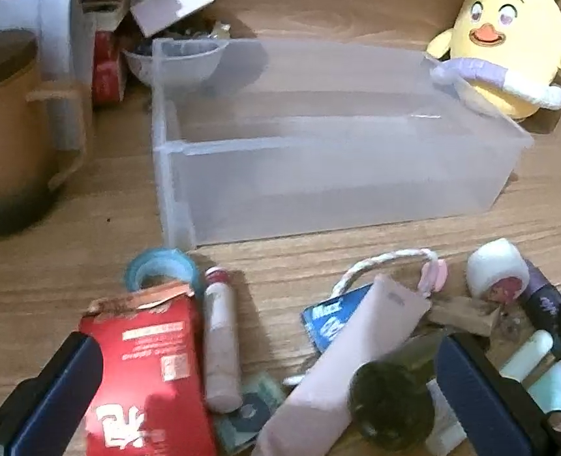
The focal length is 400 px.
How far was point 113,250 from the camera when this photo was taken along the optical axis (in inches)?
9.03

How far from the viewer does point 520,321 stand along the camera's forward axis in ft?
0.73

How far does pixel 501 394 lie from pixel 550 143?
1.581ft

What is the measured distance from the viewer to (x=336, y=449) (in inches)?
6.34

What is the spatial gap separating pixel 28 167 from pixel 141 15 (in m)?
0.19

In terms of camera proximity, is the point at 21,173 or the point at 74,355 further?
the point at 21,173

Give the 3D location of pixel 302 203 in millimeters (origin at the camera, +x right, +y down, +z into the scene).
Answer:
(13, -14, 234)

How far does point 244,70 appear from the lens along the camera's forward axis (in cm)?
32.0

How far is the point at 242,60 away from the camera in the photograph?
31.3 cm

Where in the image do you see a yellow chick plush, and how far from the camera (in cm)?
(511, 52), 35.3 cm

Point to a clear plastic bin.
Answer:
[498,182]

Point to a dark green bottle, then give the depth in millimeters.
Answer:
[394, 404], 142 millimeters

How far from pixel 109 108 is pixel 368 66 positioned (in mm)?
249

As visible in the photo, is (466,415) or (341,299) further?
(341,299)

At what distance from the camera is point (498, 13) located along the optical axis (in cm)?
35.3

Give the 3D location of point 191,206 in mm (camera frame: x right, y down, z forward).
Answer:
(-47, -11, 209)

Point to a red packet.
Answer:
[152, 453]

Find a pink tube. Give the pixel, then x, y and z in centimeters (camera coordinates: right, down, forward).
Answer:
(335,388), at (2.4, 7.0, 16.4)

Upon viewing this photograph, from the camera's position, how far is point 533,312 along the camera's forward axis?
0.21 metres

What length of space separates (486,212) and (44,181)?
33.1 cm

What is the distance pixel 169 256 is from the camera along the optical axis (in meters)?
0.21

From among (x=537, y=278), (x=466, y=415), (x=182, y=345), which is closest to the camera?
(x=466, y=415)
